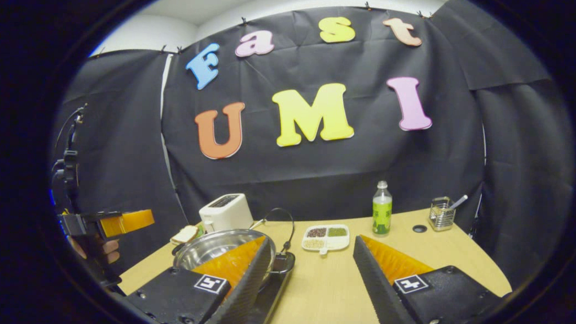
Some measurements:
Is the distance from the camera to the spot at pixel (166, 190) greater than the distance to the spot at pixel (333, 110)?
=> yes
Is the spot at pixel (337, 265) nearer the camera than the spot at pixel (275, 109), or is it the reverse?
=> spot at pixel (337, 265)
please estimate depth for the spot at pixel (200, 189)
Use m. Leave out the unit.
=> 0.935
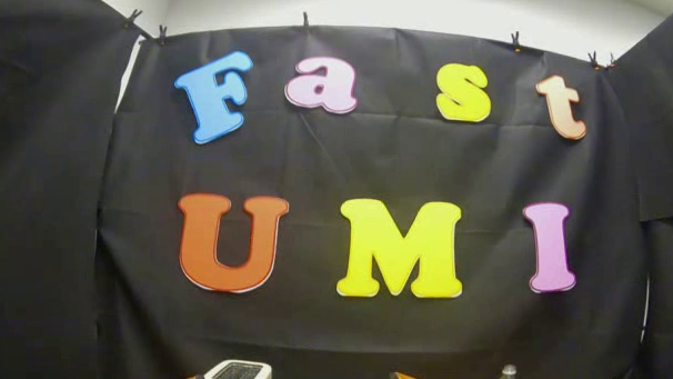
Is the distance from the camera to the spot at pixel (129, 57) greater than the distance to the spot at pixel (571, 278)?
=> yes
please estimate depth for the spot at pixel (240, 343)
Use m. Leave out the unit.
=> 0.793
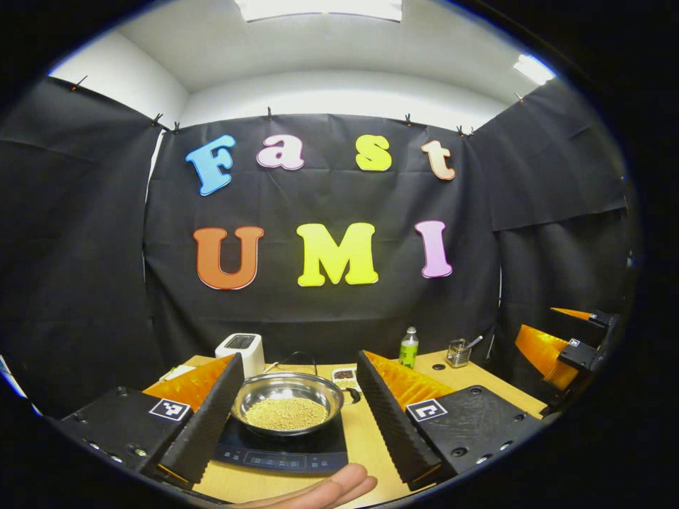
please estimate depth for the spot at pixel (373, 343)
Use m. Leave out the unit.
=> 0.887
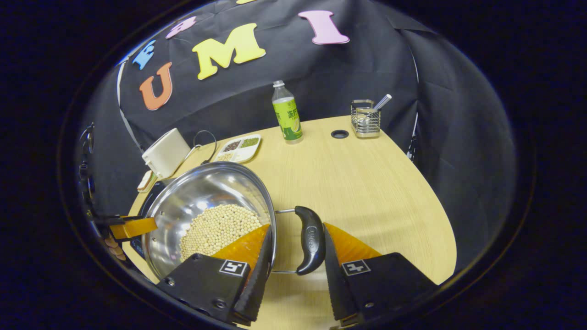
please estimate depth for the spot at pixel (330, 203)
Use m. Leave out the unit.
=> 0.255
